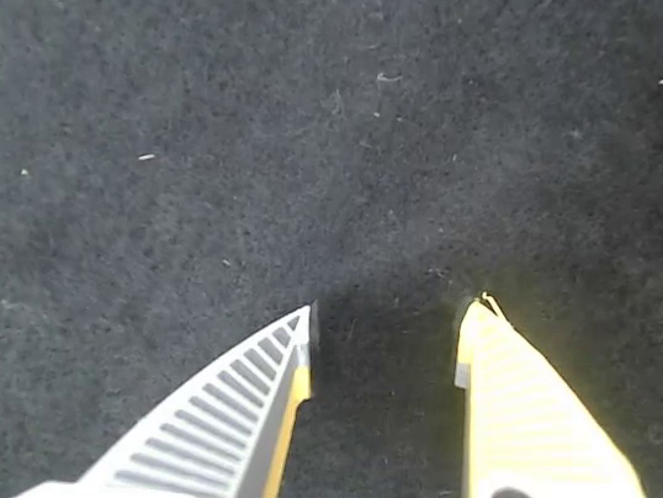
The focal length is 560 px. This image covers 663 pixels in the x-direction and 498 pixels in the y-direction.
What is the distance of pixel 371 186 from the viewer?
12.2 centimetres

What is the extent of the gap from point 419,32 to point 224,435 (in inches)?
3.42

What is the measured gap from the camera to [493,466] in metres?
0.08

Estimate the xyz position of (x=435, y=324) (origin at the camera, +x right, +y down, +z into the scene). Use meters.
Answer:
(0.024, 0.017, 0.127)

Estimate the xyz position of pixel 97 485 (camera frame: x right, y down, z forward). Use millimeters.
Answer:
(-32, 33, 79)

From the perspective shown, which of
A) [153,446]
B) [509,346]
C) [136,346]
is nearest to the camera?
[153,446]

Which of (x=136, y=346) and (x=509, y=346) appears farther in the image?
(x=136, y=346)

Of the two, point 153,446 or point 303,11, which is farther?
point 303,11

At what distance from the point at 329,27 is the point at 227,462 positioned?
8.5 centimetres

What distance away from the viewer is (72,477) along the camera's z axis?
13.3cm

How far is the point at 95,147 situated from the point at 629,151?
0.12 meters

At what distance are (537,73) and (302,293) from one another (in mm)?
69

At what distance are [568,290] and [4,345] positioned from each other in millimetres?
127

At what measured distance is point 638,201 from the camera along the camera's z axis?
12.2 cm

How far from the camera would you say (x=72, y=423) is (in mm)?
131

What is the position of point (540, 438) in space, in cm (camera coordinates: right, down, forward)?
(3.2, 2.9, 8.6)

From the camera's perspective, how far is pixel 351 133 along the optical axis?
0.393 feet

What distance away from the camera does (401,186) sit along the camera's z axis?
122mm

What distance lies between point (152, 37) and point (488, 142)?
0.244ft

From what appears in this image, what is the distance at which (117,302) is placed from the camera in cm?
12.7

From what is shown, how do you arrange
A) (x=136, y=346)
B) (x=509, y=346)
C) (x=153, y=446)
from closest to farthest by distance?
(x=153, y=446) < (x=509, y=346) < (x=136, y=346)

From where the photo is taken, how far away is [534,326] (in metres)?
0.13
